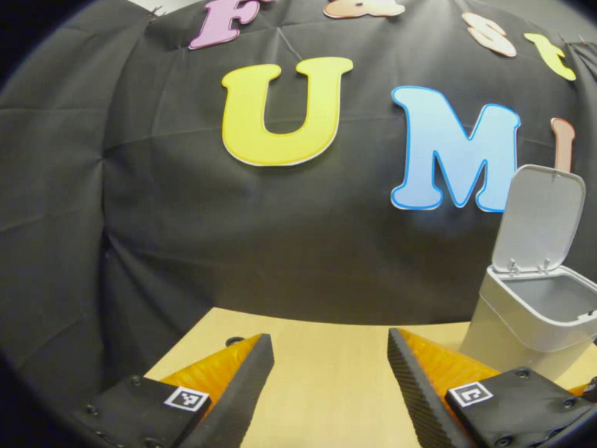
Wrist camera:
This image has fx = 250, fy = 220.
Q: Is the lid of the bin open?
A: Yes, it's open.
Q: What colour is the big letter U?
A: The letter U is yellow.
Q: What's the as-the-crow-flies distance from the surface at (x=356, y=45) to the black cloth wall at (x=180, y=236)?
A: approx. 768 millimeters
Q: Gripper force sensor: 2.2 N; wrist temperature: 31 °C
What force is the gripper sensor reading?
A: 2.2 N
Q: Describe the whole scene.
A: A two-fingered gripper reaches over a light wooden surface, with a small bin standing on the right. Behind it hangs a dark cloth decorated with large colourful letters.
